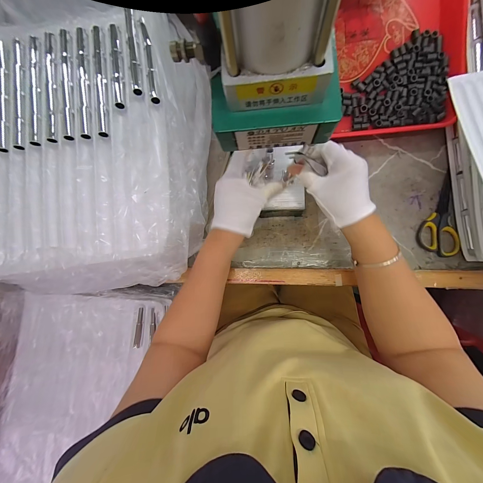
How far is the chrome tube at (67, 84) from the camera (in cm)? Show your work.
Edge pixels: (64, 29), (69, 141)
Actual size ≈ 18.6 cm
Apparent size = √((69 - 64)² + (141 - 29)²) = 112 px
Focal length ≈ 220 px
Depth = focal length · actual size / apparent size = 220 · 18.6 / 112 = 36.5 cm
